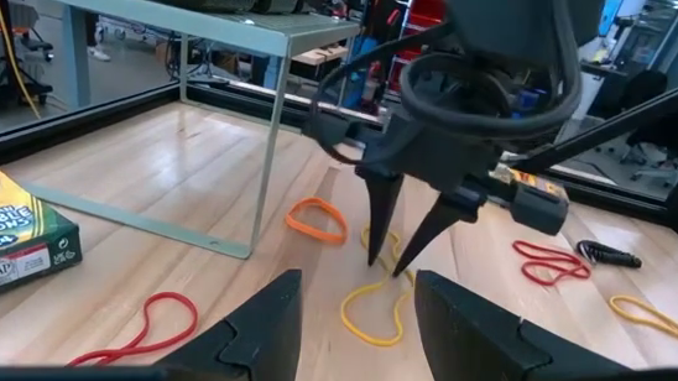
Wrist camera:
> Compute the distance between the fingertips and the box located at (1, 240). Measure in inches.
about 8.5 inches
